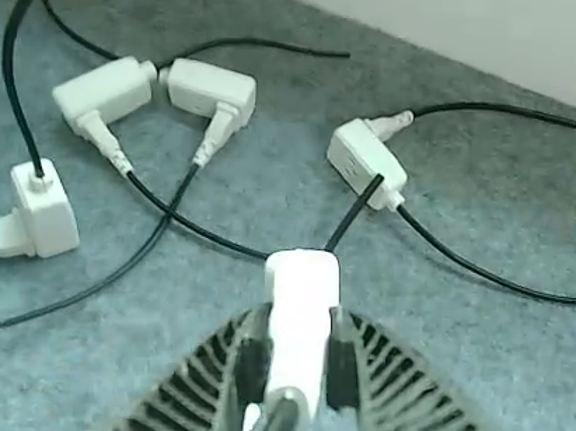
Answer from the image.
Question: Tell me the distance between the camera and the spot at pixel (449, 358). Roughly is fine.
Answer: about 346 mm

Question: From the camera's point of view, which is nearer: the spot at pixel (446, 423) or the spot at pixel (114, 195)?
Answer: the spot at pixel (446, 423)

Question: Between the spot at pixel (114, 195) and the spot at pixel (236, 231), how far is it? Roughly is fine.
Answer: about 70 mm

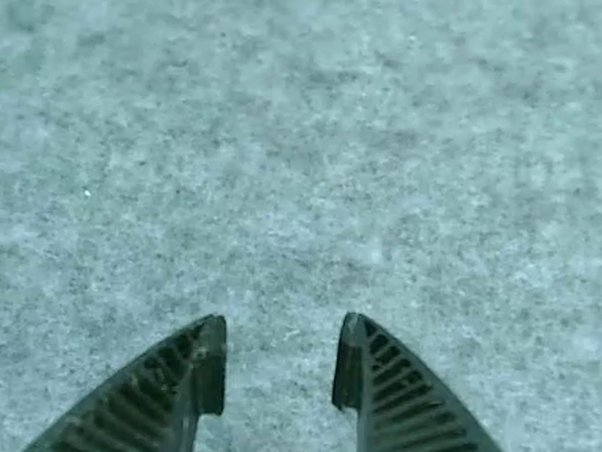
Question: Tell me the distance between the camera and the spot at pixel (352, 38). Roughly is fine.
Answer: about 161 mm

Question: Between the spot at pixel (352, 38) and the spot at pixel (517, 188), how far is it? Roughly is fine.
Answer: about 57 mm

